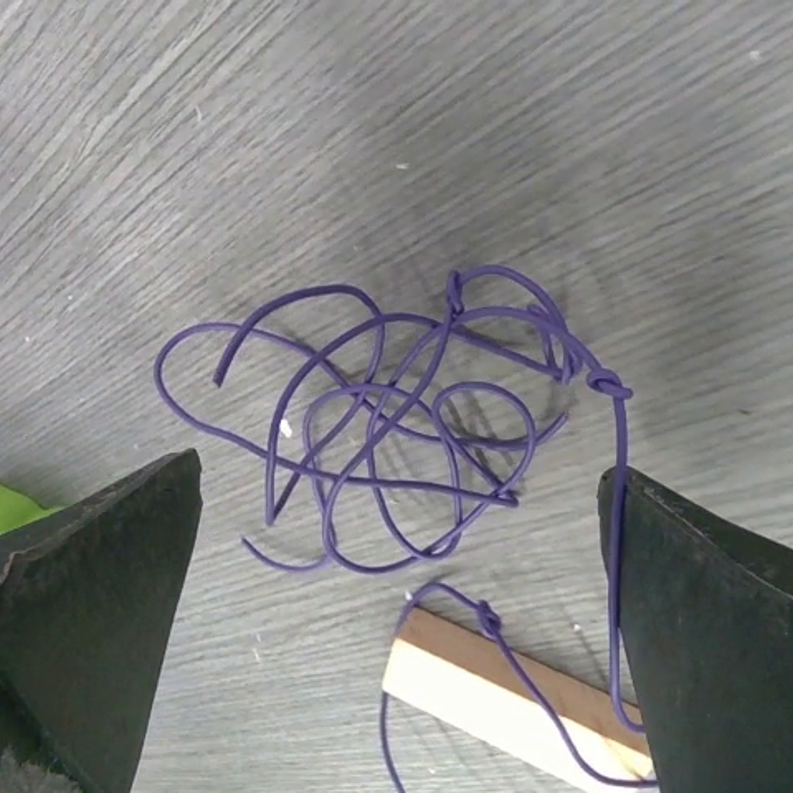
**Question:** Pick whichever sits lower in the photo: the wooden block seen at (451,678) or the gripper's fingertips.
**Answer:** the wooden block seen at (451,678)

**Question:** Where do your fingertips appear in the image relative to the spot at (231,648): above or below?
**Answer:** above

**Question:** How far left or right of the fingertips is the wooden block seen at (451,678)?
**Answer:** right: 0.6 in

